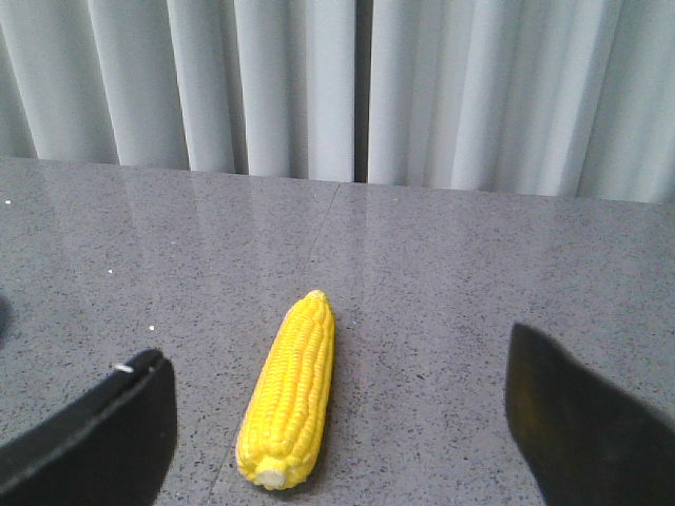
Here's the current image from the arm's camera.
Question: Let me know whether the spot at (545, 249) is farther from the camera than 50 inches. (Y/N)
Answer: N

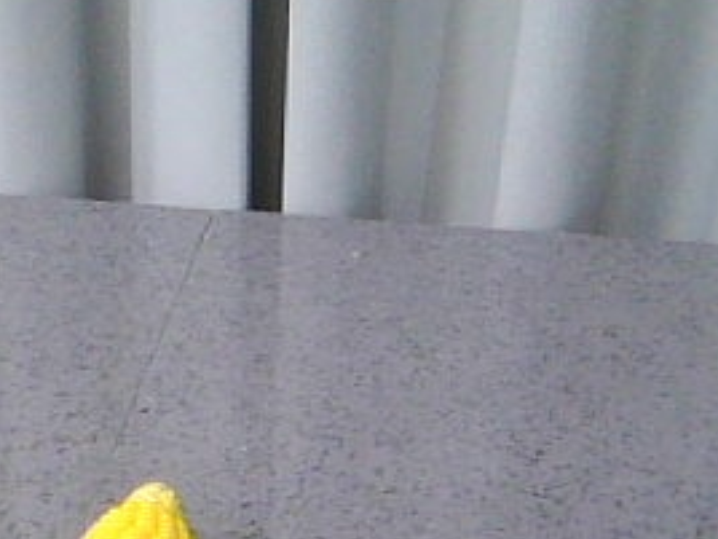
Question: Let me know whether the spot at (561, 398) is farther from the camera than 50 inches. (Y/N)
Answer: N

